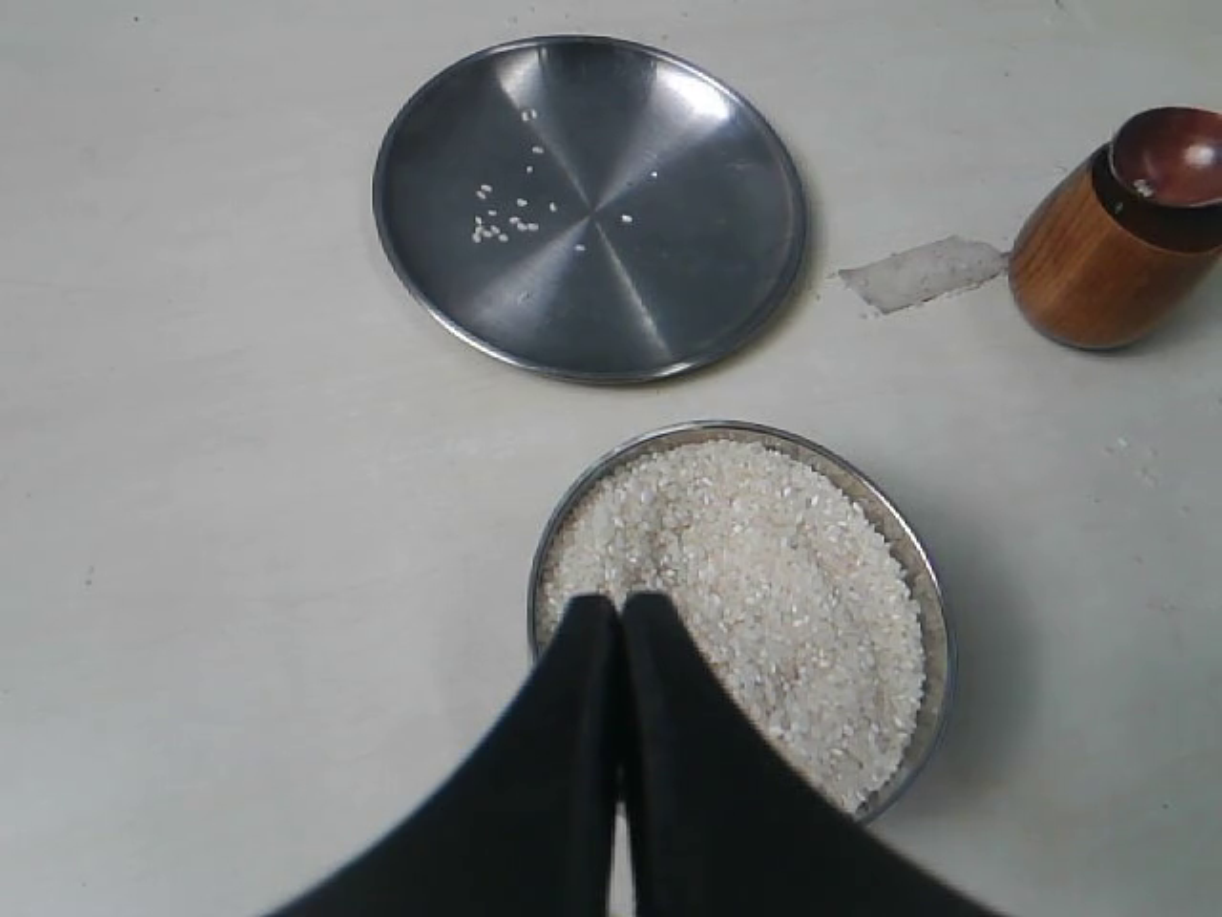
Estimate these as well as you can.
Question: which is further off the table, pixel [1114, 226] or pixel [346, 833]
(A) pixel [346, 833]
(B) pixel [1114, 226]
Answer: B

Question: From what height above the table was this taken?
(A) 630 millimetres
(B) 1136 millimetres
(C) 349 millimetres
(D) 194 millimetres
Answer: C

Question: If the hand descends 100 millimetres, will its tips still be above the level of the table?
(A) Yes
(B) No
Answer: A

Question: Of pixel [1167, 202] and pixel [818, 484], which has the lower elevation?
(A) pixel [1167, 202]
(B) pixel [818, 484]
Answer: B

